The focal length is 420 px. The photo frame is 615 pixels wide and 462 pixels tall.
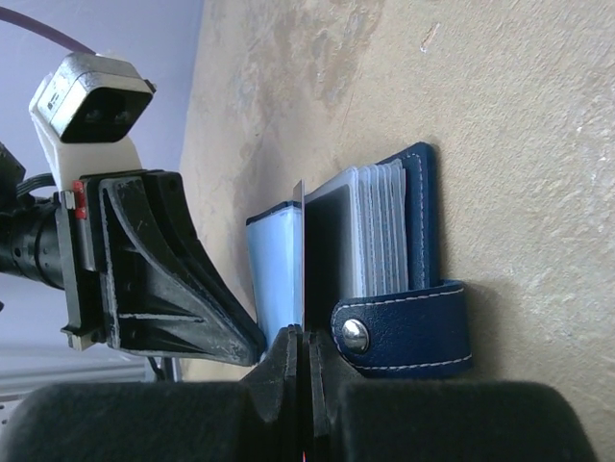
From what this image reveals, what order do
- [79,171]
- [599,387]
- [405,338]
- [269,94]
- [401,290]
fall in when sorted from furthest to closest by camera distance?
1. [269,94]
2. [79,171]
3. [401,290]
4. [405,338]
5. [599,387]

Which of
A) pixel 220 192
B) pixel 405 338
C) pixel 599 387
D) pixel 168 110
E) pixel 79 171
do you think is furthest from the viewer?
pixel 168 110

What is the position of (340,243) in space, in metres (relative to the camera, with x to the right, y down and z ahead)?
(0.011, 0.004, 0.139)

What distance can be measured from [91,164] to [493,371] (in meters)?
0.226

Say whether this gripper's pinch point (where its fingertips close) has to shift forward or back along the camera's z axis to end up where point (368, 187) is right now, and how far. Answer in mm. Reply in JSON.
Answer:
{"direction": "back", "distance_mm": 18}

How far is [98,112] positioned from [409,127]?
16.6 cm

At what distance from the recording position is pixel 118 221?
228 millimetres

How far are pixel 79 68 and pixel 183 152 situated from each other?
373 mm

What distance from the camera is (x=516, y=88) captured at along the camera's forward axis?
10.3 cm

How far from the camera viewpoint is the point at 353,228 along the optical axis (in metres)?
0.131

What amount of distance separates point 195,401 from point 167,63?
1.875ft

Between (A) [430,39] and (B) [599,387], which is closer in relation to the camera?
(B) [599,387]

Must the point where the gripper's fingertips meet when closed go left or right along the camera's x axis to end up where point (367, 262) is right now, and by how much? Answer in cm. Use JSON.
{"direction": "right", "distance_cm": 1.9}

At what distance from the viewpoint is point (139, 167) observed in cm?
26.6

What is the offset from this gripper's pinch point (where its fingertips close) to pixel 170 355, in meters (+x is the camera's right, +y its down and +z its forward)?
(-0.078, 0.043, 0.089)

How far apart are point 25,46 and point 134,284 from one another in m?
0.411

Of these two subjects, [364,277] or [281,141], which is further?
[281,141]

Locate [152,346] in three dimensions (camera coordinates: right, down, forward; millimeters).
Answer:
(-90, 67, 241)

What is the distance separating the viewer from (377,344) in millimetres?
107

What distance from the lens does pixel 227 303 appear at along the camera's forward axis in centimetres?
23.5

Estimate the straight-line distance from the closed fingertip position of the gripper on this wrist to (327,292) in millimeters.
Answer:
10

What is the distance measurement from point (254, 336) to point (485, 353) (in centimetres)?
14.8

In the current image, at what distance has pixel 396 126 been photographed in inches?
5.76

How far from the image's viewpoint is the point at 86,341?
0.756 ft

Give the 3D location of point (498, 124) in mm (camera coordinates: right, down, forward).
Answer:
(49, -27, 107)

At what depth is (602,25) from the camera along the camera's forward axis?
85 millimetres

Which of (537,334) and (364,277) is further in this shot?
(364,277)
